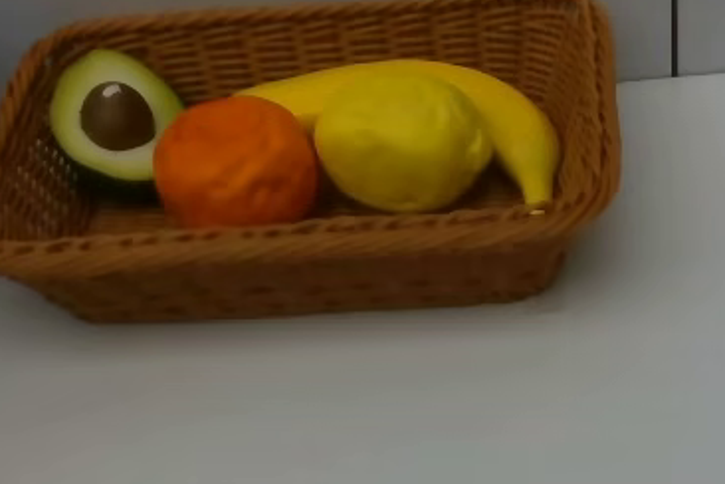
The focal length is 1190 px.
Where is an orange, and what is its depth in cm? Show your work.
Pixel: (234, 161)
Edges: (154, 164), (315, 157)
Apparent span = sqrt((315 - 154)^2 + (164 - 157)^2) = 161 px
Physical span ≈ 7.2 cm
Distance = focal length * physical span / apparent span = 1190 * 7.2 / 161 = 53.2 cm
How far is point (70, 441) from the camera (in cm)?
52.1
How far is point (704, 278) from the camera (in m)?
0.556
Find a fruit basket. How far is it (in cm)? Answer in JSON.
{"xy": [22, 217], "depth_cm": 56.3}
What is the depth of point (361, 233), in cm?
49.3
